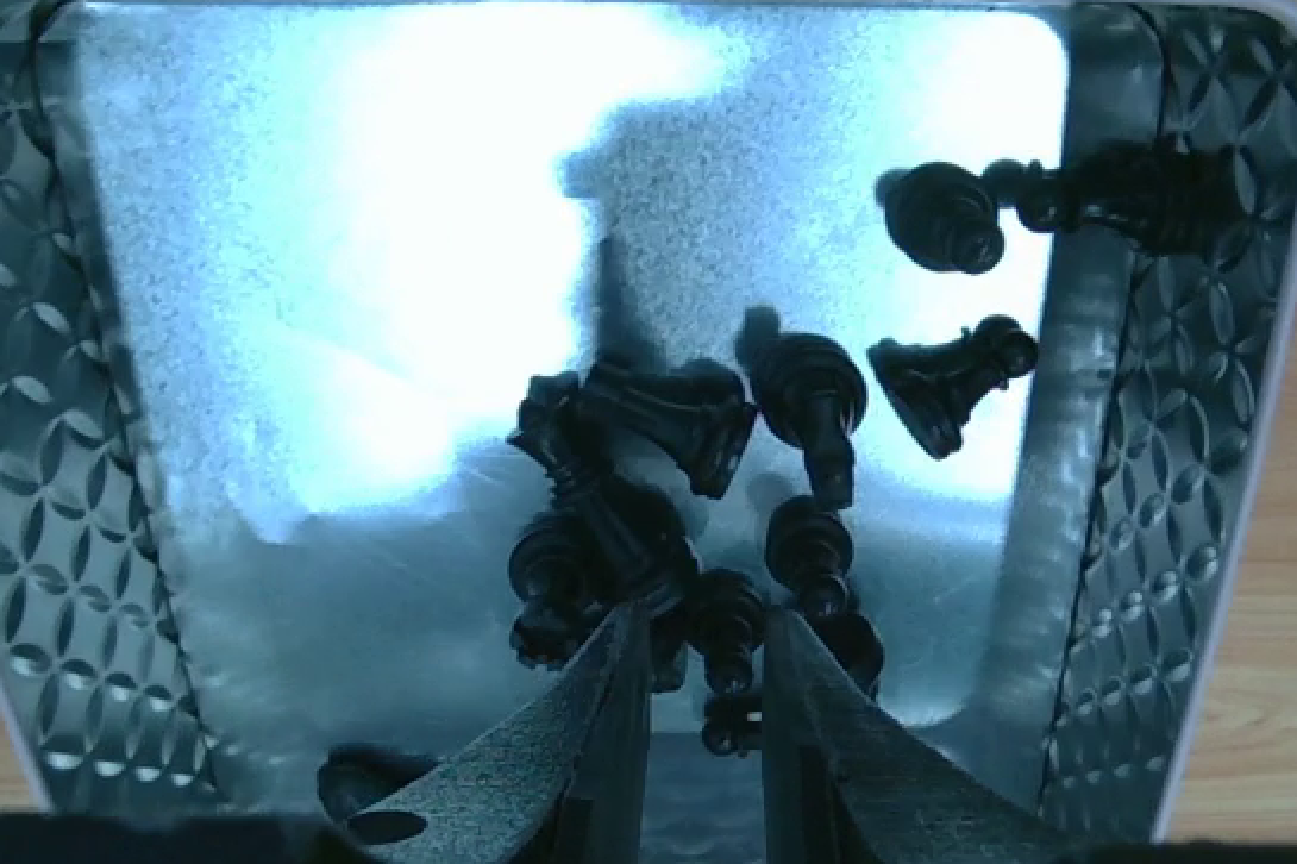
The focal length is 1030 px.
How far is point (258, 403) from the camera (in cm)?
17.5
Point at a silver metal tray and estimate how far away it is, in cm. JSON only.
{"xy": [251, 205], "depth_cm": 16.1}
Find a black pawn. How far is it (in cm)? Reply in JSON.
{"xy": [936, 379], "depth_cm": 17.2}
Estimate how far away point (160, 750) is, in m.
0.188
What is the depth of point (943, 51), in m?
0.154
